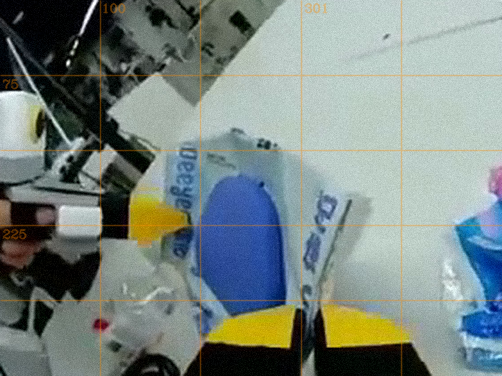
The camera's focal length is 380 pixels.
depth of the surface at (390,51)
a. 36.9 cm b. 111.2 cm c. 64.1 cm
a
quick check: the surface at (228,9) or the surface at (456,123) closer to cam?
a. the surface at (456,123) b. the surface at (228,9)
a
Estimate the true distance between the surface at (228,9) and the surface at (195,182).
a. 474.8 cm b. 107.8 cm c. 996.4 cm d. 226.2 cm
a
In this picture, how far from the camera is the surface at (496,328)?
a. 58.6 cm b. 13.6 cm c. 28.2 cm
b
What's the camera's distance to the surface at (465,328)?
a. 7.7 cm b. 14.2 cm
b
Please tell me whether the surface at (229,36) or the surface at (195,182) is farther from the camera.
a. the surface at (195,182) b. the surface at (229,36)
b
